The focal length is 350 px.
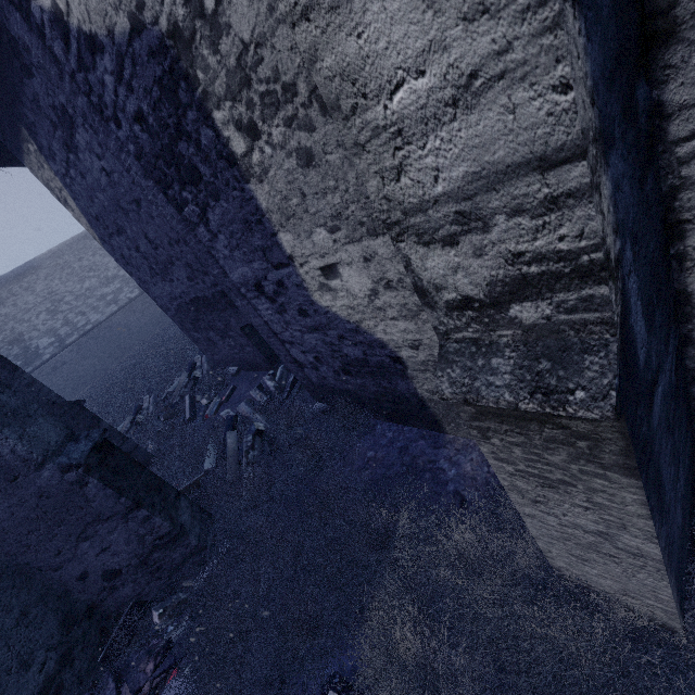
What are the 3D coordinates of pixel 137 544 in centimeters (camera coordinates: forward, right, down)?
(403, -244, 228)

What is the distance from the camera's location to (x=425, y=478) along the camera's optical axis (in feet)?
12.8

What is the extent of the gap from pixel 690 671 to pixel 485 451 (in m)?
1.59

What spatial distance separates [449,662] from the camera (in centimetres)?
233

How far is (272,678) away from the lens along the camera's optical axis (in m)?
2.99

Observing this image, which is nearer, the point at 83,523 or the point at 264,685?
the point at 264,685

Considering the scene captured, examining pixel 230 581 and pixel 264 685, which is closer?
pixel 264 685

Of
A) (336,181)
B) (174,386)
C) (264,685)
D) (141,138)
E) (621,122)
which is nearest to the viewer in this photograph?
(621,122)

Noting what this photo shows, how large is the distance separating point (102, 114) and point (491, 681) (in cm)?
589

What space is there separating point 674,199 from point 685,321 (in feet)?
2.32

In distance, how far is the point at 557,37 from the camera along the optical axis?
0.69 metres

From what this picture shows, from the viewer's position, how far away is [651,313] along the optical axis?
135 centimetres

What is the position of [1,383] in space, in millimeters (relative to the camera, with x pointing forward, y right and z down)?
(3621, -3604, 379)

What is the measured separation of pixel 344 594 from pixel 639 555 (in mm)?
2477

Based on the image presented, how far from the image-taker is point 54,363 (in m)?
23.0

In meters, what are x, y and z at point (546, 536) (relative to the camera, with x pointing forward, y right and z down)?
(1.97, 1.13, 1.07)

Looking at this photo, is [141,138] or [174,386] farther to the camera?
[174,386]

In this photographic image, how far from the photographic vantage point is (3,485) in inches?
132

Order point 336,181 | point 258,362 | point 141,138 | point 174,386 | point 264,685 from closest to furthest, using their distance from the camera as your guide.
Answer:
1. point 336,181
2. point 264,685
3. point 141,138
4. point 258,362
5. point 174,386

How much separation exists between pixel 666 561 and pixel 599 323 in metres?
1.32

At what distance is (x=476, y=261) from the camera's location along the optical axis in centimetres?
111

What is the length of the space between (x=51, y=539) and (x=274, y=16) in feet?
16.6

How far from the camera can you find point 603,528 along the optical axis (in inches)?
61.6
